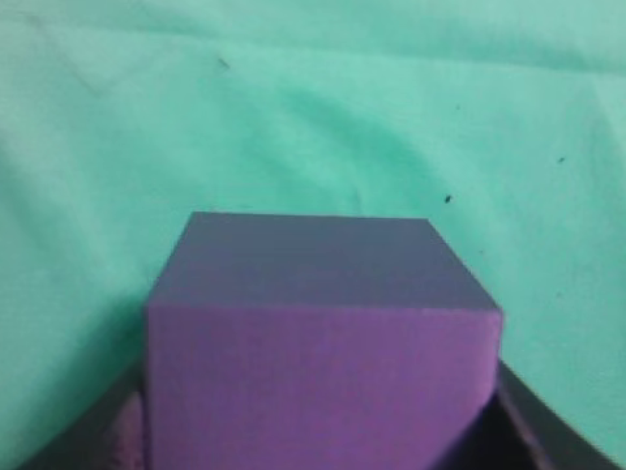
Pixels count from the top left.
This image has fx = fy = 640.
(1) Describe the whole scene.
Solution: A purple block with a darker, greyish top face fills the lower middle of the view, with dark, blurry gripper parts at the bottom on either side of it. Behind it is a wrinkled green cloth with a few small dark specks and a crease near the top.
(2) Camera-to-point at column 487, row 453 range? A rough figure will do. Spell it out.
Solution: Eleven centimetres.
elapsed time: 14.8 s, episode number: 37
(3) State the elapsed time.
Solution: 14.8 s
(4) The point at column 419, row 142 and the point at column 487, row 453: distance? A rough figure will do. Spell it out.
Solution: Thirteen centimetres.
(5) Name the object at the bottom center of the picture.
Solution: A purple block
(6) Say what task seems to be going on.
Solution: Gripping or handling a block
(7) From where the camera stands, is the point at column 231, row 158 or the purple cube block seen at column 324, row 397 closer?
Solution: The purple cube block seen at column 324, row 397.
